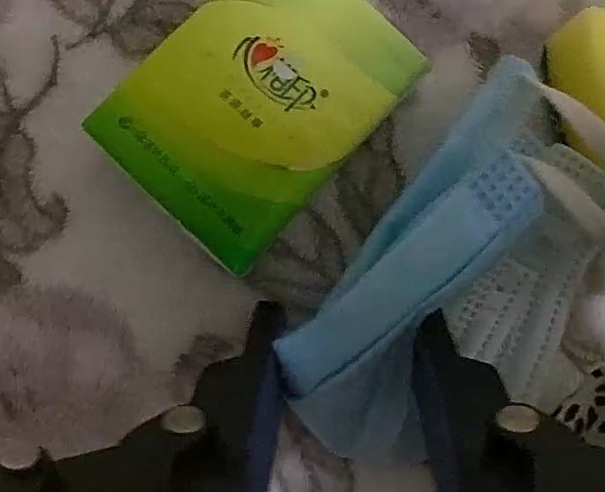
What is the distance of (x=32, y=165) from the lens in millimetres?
124

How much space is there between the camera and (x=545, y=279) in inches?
4.97

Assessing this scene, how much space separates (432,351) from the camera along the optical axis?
10.2cm

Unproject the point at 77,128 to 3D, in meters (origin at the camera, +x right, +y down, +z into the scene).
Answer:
(-0.057, -0.028, 0.125)

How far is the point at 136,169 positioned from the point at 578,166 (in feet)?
0.313

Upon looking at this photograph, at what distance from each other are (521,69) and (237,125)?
0.064 meters

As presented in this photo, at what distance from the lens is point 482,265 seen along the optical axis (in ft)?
0.343

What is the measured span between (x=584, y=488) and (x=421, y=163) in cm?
9.0

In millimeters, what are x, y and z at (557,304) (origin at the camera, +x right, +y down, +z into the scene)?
(64, 16, 127)

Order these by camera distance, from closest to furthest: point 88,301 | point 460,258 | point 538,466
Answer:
point 538,466 → point 460,258 → point 88,301

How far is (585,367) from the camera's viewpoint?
0.449 ft

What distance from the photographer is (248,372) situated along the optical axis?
9.8 centimetres

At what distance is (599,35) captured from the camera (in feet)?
0.347

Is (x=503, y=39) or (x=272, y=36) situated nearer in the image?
(x=272, y=36)

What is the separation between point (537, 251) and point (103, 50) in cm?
12.1

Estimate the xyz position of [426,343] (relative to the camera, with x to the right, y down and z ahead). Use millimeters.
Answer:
(24, 20, 105)

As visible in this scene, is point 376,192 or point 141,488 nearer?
point 141,488

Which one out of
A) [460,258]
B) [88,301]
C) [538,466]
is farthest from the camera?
[88,301]

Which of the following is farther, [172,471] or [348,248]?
[348,248]

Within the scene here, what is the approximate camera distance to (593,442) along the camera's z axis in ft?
0.352

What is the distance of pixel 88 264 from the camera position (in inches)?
4.92

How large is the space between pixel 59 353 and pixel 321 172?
0.257 ft

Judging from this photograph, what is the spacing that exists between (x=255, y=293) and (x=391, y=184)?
0.043m
